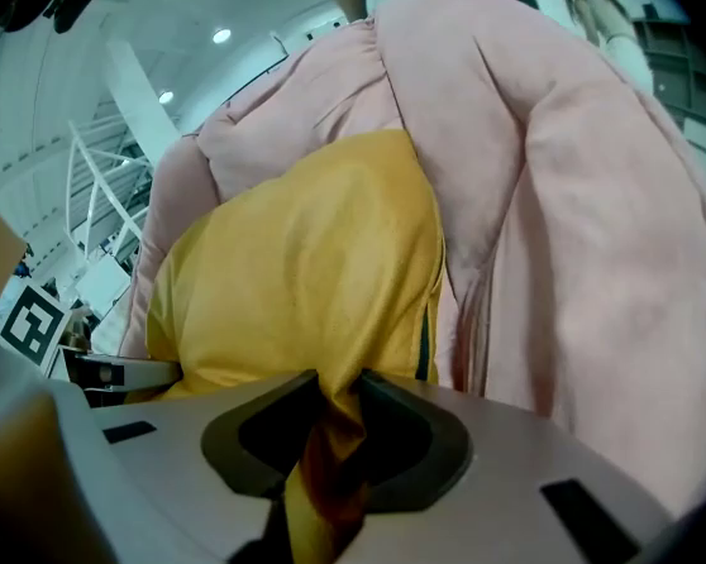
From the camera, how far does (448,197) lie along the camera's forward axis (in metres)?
0.145

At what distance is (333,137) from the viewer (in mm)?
208

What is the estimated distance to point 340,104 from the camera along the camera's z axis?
0.184 m

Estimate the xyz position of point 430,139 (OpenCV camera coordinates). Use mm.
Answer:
(69, -122, 137)

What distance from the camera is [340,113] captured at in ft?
0.620

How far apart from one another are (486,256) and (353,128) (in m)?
0.207

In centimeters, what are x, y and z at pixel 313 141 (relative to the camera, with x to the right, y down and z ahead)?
(-5.0, -18.4, 21.2)

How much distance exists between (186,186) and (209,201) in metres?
0.056

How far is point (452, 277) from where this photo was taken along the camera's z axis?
6.97 inches

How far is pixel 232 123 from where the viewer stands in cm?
21.8

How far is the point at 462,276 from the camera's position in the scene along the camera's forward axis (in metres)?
0.166

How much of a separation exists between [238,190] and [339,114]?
20.6cm

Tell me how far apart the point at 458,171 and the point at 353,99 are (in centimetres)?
16.8

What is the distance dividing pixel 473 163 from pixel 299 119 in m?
0.218

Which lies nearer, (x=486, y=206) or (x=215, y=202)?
(x=486, y=206)

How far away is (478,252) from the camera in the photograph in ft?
0.468

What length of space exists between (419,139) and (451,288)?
5.77 inches

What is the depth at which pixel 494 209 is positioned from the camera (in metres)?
0.115

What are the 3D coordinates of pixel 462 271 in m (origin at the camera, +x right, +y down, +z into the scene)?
(0.101, -0.009, 0.165)
